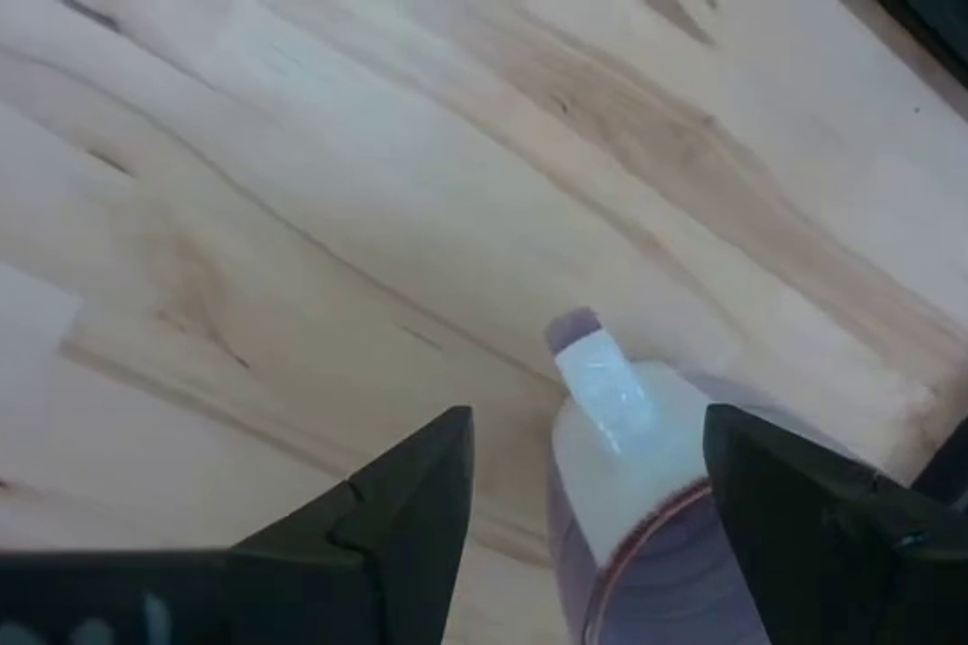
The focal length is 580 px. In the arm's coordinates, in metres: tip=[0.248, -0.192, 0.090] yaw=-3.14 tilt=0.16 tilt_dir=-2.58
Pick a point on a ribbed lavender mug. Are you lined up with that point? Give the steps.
Ribbed lavender mug: pixel (653, 493)
Spot straight below the gripper: (525, 298)
Offset right in the image ≈ 0.017 m
Offset up in the image ≈ -0.021 m
Image right, in the arm's axes = (cos(yaw), sin(yaw)) = (cos(-3.14), sin(-3.14)) = (-1.000, -0.002)
Image up, in the arm's axes = (-sin(yaw), cos(yaw)) = (0.002, -1.000)
Move = offset right * image right + offset up * image up = 0.017 * (-1.000, -0.002) + (-0.021) * (0.002, -1.000) = (-0.017, 0.021) m
Goal = tip + move = (0.248, -0.192) + (-0.017, 0.021) = (0.231, -0.171) m
Distance to move = sqrt((-0.017)^2 + 0.021^2) = 0.027 m
Lined up (within 0.02 m)? 0.027 >= 0.02, so no
